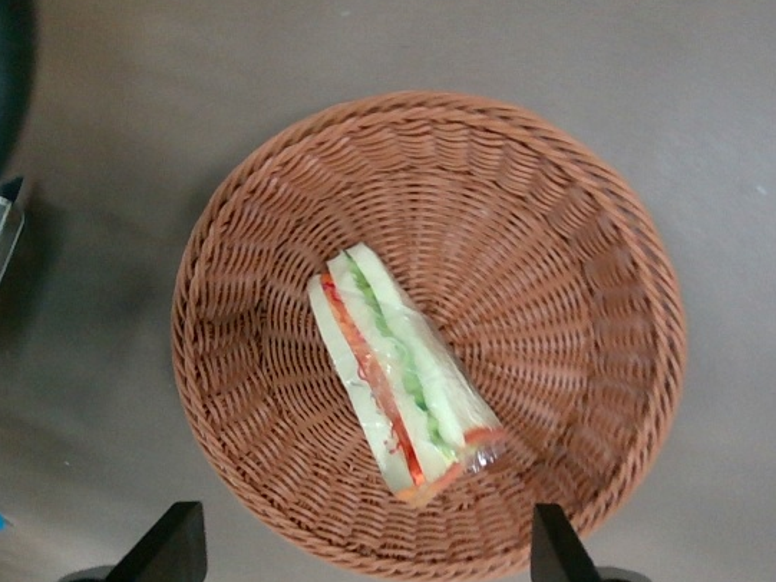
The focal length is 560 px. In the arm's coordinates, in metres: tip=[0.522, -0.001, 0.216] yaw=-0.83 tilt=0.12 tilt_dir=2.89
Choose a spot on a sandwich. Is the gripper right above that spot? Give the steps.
Sandwich: at (399, 376)
Where the gripper would land: (410, 389)
Gap right in the picture ~ -0.007 m
Gap up in the picture ~ 0.005 m
Picture right, in the arm's axes = (cos(yaw), sin(yaw)) = (cos(-0.83), sin(-0.83)) = (0.675, -0.738)
Picture up, in the arm's axes = (-sin(yaw), cos(yaw)) = (0.738, 0.675)
Move = gap right * picture right + gap up * picture up = -0.007 * (0.675, -0.738) + 0.005 * (0.738, 0.675) = (-0.001, 0.009) m
Target = tip + move = (0.522, -0.001) + (-0.001, 0.009) = (0.521, 0.008) m
Length of the move = sqrt((-0.001)**2 + 0.009**2) = 0.009 m
Lined up (within 0.02 m)? 0.009 < 0.02, so yes
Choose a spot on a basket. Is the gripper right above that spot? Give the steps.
Basket: at (554, 254)
Where the gripper would land: (410, 389)
Gap right in the picture ~ 0.077 m
Gap up in the picture ~ 0.057 m
Picture right, in the arm's axes = (cos(yaw), sin(yaw)) = (cos(-0.83), sin(-0.83)) = (0.675, -0.738)
Picture up, in the arm's axes = (-sin(yaw), cos(yaw)) = (0.738, 0.675)
Move = gap right * picture right + gap up * picture up = 0.077 * (0.675, -0.738) + 0.057 * (0.738, 0.675) = (0.094, -0.018) m
Target = tip + move = (0.522, -0.001) + (0.094, -0.018) = (0.616, -0.019) m
Length of the move = sqrt(0.094**2 + (-0.018)**2) = 0.096 m
Lined up (within 0.02 m)? 0.096 >= 0.02, so no
